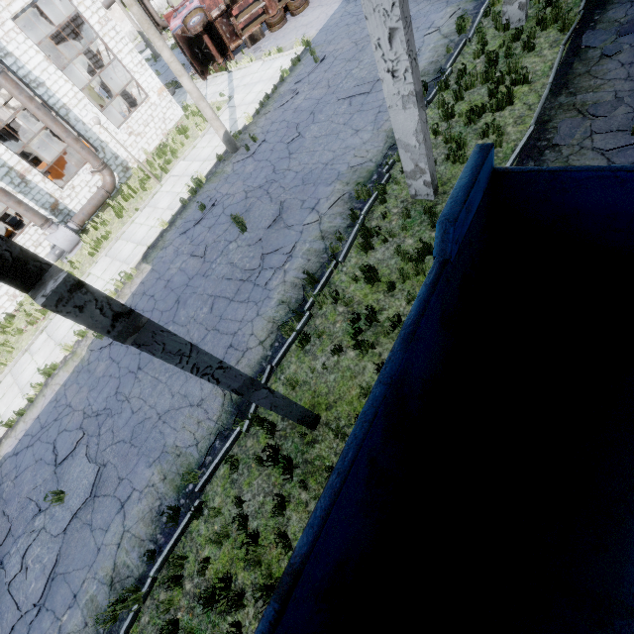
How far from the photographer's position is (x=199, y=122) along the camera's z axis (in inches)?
678

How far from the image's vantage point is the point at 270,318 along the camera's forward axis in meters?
8.08

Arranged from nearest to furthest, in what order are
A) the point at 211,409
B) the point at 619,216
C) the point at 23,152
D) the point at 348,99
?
the point at 619,216 → the point at 211,409 → the point at 348,99 → the point at 23,152

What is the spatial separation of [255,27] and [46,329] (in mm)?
21311

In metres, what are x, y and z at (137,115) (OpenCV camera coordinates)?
(-10.26, -11.51, 18.09)

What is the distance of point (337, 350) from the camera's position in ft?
21.7

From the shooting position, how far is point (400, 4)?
15.6 feet

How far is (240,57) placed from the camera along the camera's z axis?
2059 centimetres

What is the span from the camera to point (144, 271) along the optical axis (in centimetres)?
1216

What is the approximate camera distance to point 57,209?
1648 centimetres

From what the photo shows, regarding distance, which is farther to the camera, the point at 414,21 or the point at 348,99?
the point at 414,21

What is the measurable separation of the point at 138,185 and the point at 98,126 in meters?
3.64

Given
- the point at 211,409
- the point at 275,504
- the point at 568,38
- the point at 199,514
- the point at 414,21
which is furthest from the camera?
the point at 414,21

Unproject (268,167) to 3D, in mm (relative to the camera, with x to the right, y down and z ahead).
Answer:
(-1806, -5603, 11914)

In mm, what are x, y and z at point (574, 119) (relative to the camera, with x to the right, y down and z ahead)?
(5664, -4354, 6984)

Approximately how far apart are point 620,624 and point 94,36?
27.6 m

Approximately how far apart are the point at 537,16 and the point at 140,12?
1193 centimetres

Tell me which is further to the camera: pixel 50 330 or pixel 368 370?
pixel 50 330

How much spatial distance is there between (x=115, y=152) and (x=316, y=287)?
1721 centimetres

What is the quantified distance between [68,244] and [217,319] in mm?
12584

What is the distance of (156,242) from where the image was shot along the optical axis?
1295cm

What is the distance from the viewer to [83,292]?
8.06 feet

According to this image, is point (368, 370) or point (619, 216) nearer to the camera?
point (619, 216)
